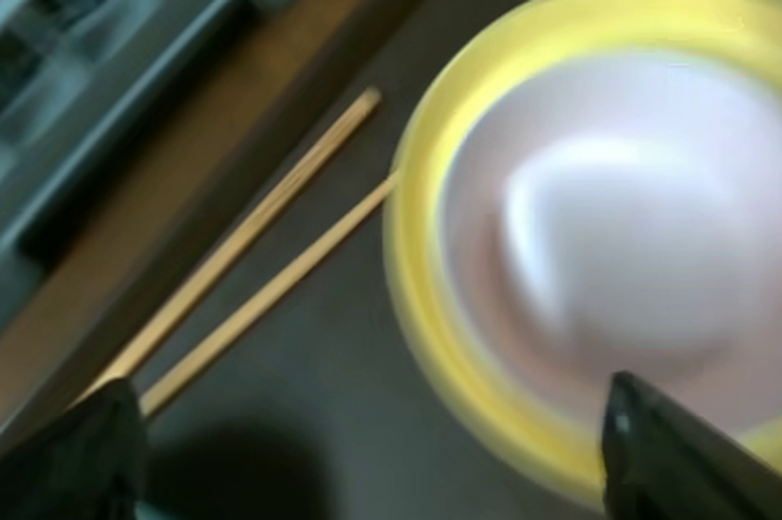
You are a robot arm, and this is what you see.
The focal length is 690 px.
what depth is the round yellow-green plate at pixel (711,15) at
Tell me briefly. About 254 mm from the camera.
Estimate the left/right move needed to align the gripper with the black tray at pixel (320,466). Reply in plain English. 14 mm to the left to line up with the black tray.
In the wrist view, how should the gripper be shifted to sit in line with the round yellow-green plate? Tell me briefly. About 130 mm to the right and 23 mm up.
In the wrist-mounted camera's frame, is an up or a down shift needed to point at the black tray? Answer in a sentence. That's a move down.
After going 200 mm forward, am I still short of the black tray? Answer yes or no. no
